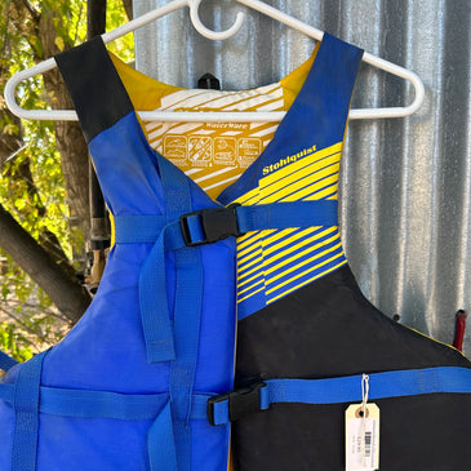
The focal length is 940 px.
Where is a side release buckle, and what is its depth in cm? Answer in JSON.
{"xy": [209, 225], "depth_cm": 89.5}
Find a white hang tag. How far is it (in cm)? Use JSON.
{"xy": [361, 438], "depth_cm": 92.1}
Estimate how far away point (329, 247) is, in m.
0.927
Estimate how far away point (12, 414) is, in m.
0.897
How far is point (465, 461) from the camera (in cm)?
93.8
